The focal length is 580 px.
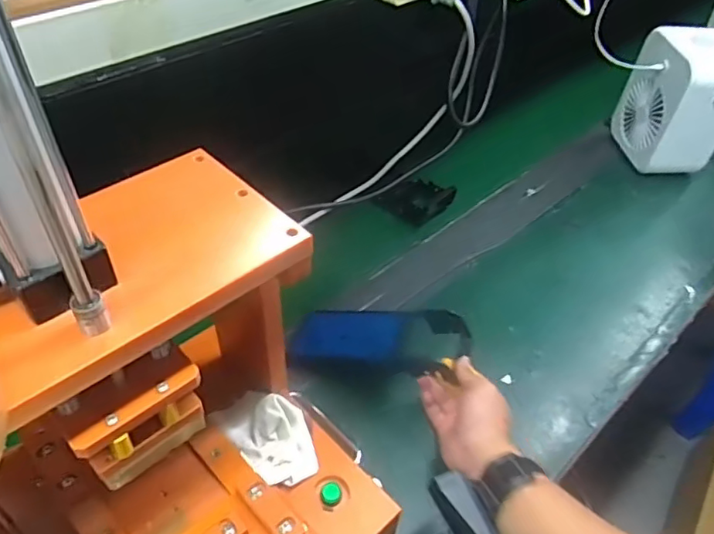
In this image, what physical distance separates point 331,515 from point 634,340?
1.727 feet

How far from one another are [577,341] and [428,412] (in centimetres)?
25.0

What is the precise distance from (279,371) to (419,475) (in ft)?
0.78

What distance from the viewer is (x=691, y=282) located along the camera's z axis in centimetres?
89.5

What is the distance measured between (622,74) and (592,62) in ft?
0.28

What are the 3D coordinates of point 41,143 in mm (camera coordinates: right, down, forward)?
(-135, -53, 250)

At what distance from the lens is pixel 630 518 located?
62.33 inches

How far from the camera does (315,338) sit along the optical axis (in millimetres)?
677

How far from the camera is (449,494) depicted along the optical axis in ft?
1.71

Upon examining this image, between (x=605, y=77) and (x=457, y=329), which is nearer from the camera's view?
(x=457, y=329)

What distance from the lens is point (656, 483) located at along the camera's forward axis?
5.077ft

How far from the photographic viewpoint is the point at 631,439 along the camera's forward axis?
5.151 ft

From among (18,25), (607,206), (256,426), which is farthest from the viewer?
(607,206)

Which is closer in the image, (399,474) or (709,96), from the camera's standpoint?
(399,474)

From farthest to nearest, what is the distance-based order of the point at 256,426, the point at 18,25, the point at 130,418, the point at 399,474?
the point at 399,474, the point at 256,426, the point at 18,25, the point at 130,418

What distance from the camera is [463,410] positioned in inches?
23.47

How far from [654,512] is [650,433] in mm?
211

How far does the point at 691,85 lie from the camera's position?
1.01 m

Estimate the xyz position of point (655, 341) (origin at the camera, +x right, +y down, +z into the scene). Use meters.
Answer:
(0.409, 0.102, 0.797)

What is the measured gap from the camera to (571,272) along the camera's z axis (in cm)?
88.1

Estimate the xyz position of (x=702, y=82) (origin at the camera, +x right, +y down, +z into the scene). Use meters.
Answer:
(0.599, -0.320, 1.011)

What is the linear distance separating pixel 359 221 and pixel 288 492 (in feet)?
1.72

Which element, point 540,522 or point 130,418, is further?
point 540,522
